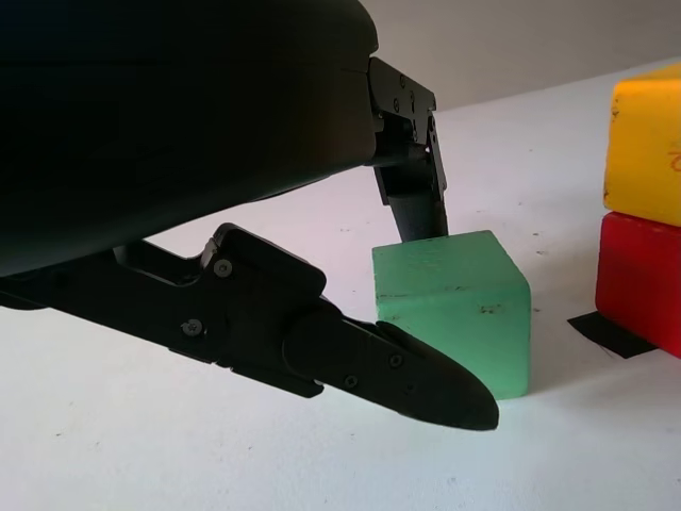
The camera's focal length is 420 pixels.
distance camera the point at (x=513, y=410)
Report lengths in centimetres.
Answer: 15.3 centimetres
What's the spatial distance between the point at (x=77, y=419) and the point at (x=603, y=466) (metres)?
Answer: 0.221 metres
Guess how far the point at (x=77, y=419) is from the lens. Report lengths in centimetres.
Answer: 19.9 centimetres
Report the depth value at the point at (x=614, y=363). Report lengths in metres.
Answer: 0.161 metres
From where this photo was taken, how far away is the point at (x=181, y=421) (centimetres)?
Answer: 18.4 centimetres
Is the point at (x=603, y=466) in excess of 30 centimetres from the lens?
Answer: no
